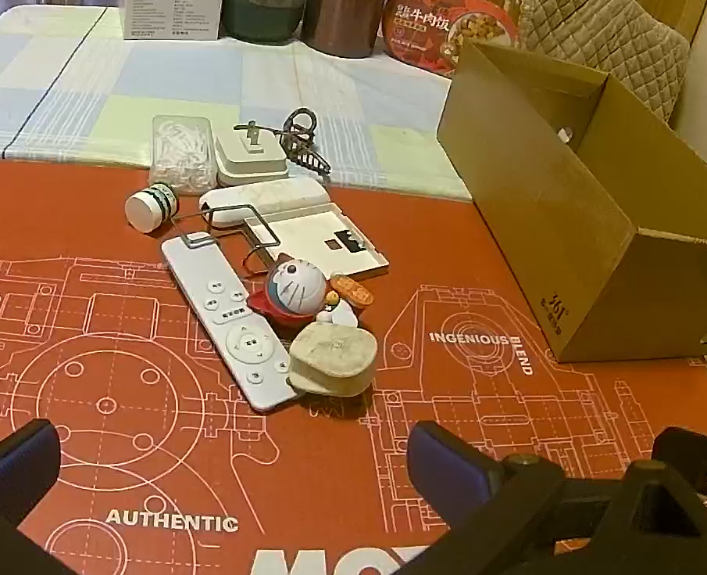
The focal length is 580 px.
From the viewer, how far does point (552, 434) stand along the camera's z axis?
385mm

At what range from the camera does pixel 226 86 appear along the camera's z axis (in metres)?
0.641

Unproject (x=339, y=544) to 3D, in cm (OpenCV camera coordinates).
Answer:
(-0.3, 13.6, 29.2)

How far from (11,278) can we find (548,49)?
34.14 inches

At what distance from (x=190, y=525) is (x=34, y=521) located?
0.268 ft

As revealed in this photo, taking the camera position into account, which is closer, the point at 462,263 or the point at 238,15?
the point at 462,263

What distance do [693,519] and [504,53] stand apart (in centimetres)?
60.6

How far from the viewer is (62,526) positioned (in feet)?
0.830

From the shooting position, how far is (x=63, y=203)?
43.2cm

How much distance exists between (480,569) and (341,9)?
0.793 metres

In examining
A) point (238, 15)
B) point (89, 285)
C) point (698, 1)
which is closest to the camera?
point (89, 285)

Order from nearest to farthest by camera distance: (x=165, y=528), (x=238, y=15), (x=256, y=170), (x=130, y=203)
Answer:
1. (x=165, y=528)
2. (x=130, y=203)
3. (x=256, y=170)
4. (x=238, y=15)

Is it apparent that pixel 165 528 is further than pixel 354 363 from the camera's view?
No

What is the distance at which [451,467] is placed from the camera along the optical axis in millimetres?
119

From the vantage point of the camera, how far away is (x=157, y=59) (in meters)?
0.656

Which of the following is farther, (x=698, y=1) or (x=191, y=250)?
(x=698, y=1)

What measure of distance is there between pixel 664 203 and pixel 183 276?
1.640ft

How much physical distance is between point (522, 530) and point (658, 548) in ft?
0.070

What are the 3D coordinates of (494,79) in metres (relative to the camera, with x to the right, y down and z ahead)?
(0.140, -0.194, 0.523)

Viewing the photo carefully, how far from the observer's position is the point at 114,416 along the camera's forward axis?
31.0 centimetres

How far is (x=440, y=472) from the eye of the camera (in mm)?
124

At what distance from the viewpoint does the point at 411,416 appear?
1.206ft

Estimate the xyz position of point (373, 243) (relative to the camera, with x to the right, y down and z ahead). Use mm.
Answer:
(17, -36, 490)
